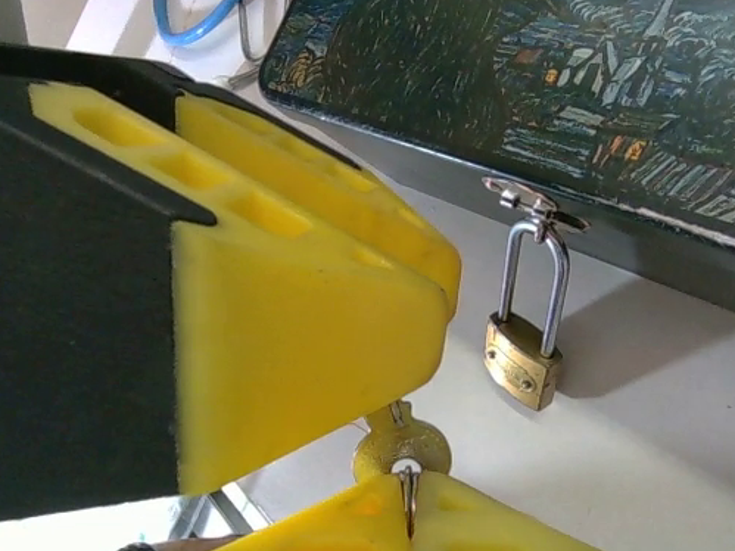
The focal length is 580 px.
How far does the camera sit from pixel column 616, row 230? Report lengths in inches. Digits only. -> 5.6
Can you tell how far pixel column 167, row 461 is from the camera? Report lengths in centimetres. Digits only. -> 7.0
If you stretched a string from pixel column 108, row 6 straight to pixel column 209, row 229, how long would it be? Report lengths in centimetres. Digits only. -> 58.3
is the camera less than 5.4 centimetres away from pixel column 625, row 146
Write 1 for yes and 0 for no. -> 0
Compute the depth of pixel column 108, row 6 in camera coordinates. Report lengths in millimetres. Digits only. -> 549
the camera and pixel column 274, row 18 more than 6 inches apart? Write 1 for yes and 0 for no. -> 1
